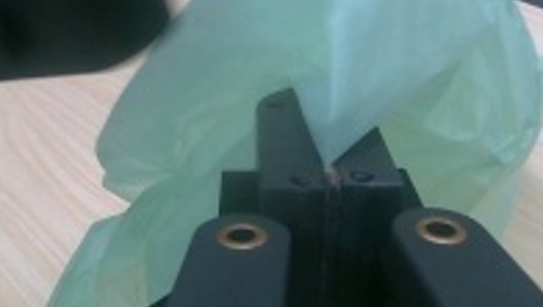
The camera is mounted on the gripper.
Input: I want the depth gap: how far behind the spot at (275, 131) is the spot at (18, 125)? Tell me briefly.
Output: Looks like 14.2 inches.
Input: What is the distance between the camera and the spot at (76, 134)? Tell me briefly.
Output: Somewhere near 17.4 inches.
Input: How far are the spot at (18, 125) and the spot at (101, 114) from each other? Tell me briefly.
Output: Roughly 2.6 inches.
